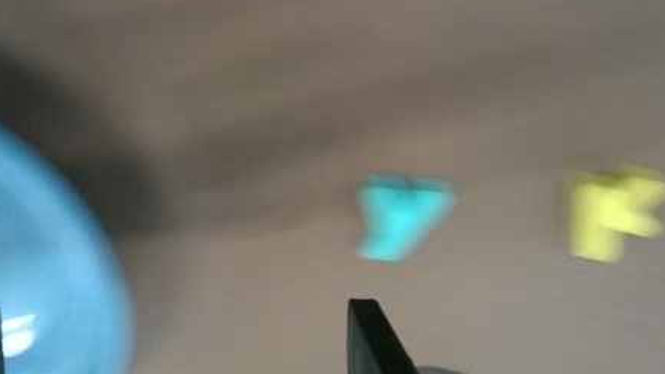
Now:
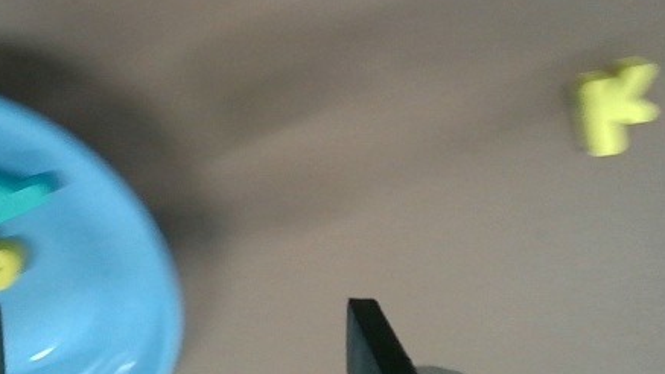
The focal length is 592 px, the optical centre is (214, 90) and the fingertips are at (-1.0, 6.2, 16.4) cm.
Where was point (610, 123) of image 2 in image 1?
[602, 228]
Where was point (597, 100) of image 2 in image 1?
[592, 203]
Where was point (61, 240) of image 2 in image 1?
[2, 244]
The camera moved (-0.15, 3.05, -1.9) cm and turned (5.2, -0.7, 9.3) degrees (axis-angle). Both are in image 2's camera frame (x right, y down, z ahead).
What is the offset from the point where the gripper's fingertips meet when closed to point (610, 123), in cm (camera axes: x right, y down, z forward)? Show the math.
In image 1: (602, 228)
Lens distortion: small
With the camera's turn undone = (602, 228) rotated by (-5.2, 0.7, -9.3) degrees = (643, 219)
Shift in y = 219 − 123 = 96 px
Pixels from centre = 219 − 90 = 129 px
Depth = (focal length × move down − pixels from centre × move ahead) / shift = (592 × 3.05 − 129 × (-1.9)) / 96 = (1805.6 − (-245.1)) / 96 = 2050.7 / 96 = 21.4 cm
Right of the camera ≈ 14.5 cm
Down from the camera ≈ 1.2 cm
Offset = (right, down, depth) − fingertips = (14.5, 1.2, 21.4) − (-1.0, 6.2, 16.4) = (15.5, -5.0, 5.0) cm
Between the fingers? no
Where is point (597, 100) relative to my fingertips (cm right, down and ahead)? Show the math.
In image 1: (592, 203)
Lens distortion: small
With the camera's turn undone = (592, 203) rotated by (-5.2, 0.7, -9.3) degrees = (627, 195)
Shift in y = 195 − 100 = 95 px
Pixels from centre = 195 − 90 = 105 px
Depth = (focal length × move down − pixels from centre × move ahead) / shift = (592 × 3.05 − 105 × (-1.9)) / 95 = (1805.6 − (-199.5)) / 95 = 2005.1 / 95 = 21.1 cm
Right of the camera ≈ 13.8 cm
Down from the camera ≈ 0.4 cm
Offset = (right, down, depth) − fingertips = (13.8, 0.4, 21.1) − (-1.0, 6.2, 16.4) = (14.8, -5.8, 4.7) cm
Between the fingers? no
